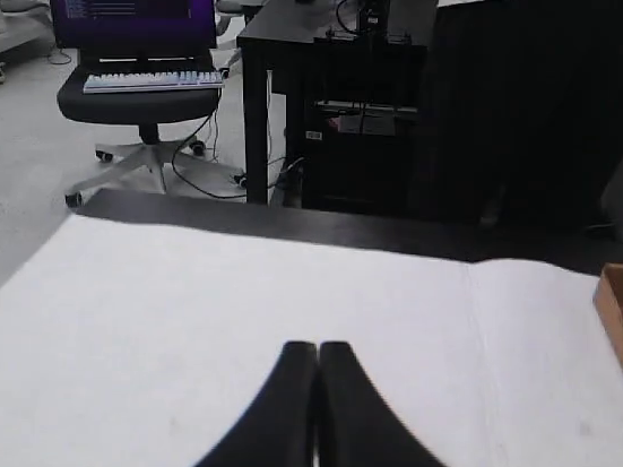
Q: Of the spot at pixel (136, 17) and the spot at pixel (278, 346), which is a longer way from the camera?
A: It would be the spot at pixel (136, 17).
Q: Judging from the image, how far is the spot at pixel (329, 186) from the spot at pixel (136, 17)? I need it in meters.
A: Roughly 0.67 metres.
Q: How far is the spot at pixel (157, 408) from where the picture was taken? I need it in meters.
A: 0.35 metres, roughly.
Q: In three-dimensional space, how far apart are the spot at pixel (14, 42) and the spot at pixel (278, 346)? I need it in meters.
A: Around 2.72 metres.
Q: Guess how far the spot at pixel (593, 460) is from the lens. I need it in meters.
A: I'd say 0.35 metres.
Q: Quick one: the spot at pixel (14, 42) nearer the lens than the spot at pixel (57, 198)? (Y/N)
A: N
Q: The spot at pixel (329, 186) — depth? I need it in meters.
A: Approximately 1.53 metres.
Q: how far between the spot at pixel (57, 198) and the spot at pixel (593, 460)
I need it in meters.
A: Best guess: 1.68 metres.
